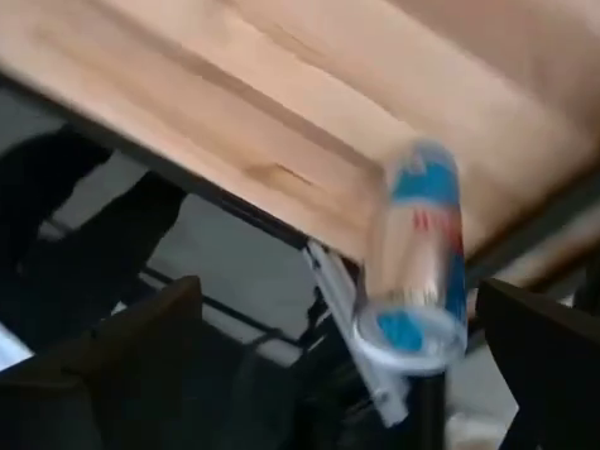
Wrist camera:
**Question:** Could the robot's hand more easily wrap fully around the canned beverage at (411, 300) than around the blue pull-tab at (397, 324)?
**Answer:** no

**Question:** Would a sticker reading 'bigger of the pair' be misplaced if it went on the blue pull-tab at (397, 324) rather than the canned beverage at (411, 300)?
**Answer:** yes

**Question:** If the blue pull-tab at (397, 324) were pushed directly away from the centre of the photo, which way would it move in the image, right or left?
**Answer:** right

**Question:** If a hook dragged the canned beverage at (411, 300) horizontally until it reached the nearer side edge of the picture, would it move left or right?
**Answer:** right

